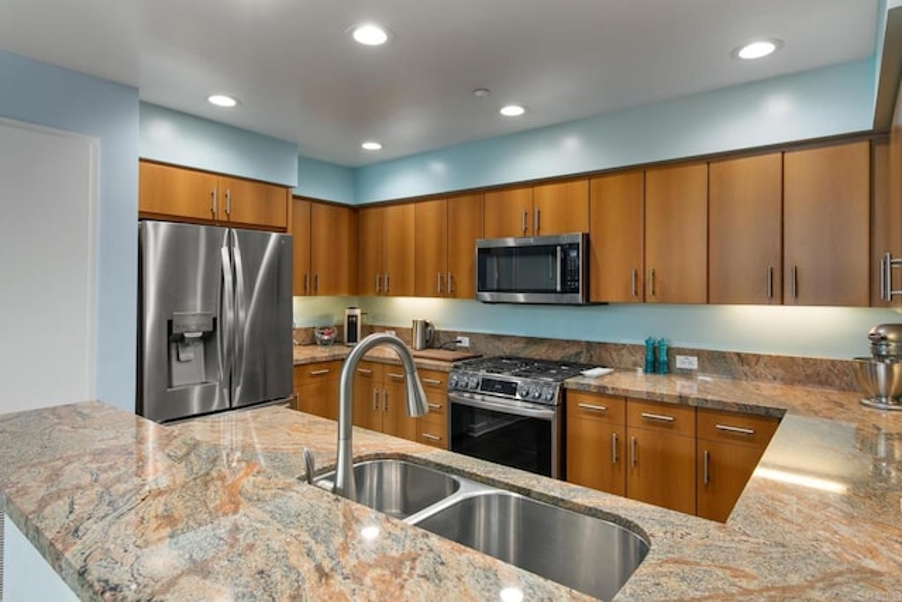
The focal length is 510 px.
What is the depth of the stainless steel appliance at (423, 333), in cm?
423.8
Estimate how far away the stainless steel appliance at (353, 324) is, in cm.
460.2
